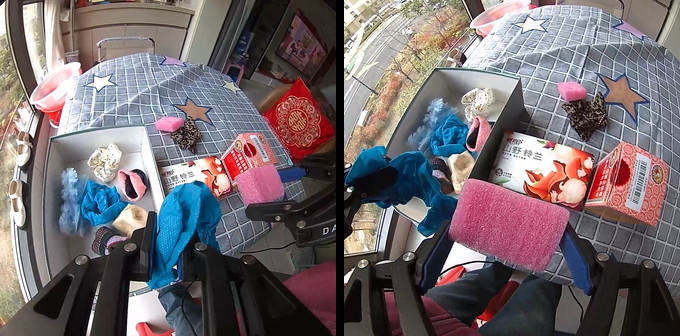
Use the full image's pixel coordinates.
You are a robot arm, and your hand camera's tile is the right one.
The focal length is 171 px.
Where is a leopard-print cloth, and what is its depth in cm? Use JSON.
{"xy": [587, 117], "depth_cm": 29.6}
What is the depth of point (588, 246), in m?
0.081
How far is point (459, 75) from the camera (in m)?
0.304
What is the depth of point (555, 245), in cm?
9.5
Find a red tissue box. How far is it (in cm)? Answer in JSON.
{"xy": [631, 182], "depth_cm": 14.4}
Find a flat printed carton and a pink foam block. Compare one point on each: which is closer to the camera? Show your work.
Flat printed carton: at (543, 168), depth ≈ 24.8 cm
Pink foam block: at (508, 220), depth ≈ 9.8 cm
Comparison: 9.8 < 24.8
Closer: pink foam block
